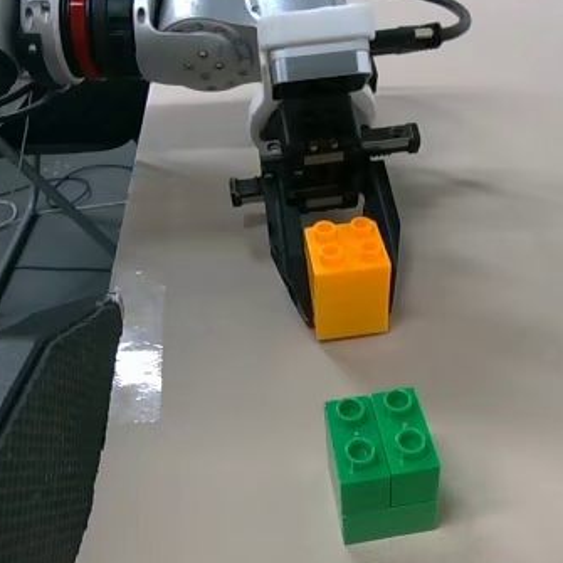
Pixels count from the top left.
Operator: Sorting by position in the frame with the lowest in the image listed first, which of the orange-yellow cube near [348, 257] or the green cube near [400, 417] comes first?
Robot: the green cube
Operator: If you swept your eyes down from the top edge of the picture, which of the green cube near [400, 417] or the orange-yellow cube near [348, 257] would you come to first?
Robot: the orange-yellow cube
